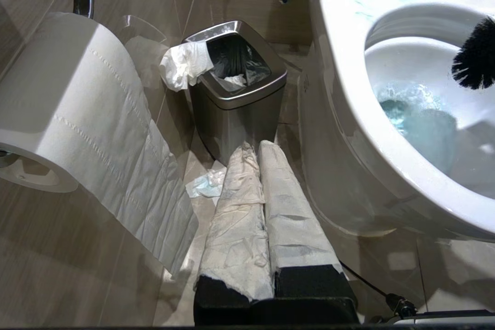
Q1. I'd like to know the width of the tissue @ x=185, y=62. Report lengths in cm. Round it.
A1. Approx. 11 cm

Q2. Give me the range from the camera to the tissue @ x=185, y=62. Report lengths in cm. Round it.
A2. Approx. 64 cm

